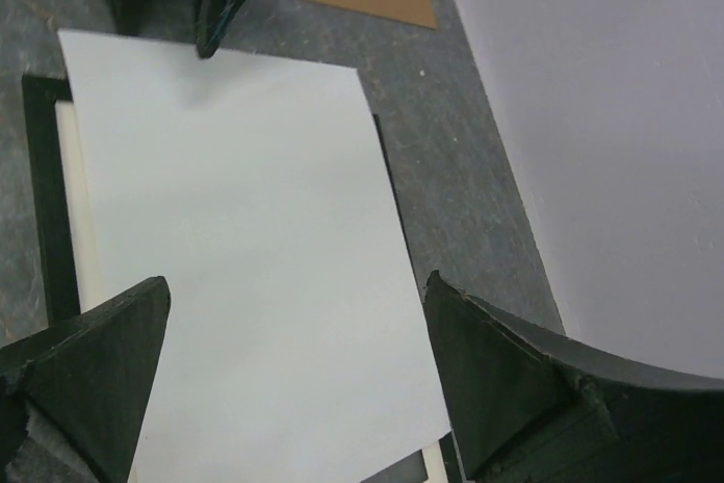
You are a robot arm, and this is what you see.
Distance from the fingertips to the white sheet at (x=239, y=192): 0.25 metres.
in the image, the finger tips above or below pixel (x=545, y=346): Above.
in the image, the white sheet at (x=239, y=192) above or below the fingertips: Above.
